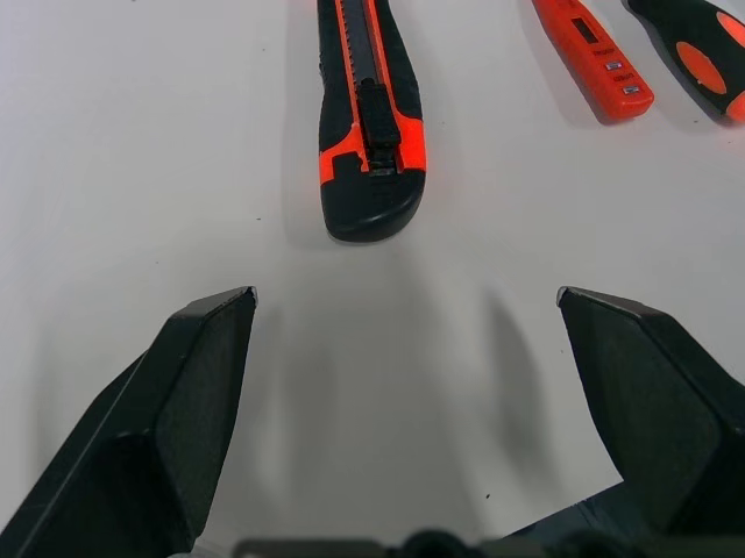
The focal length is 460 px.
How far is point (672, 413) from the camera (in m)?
0.07
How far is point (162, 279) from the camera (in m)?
0.14
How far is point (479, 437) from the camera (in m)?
0.12
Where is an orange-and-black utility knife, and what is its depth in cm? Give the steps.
Pixel: (374, 154)
Opposite edges: (320, 121), (421, 120)
Size in pixels = √((421 - 320)² + (121 - 120)²) = 101 px
True size ≈ 3.4 cm
Distance from the camera = focal length × true size / size in pixels = 460 × 3.4 / 101 = 15.5 cm
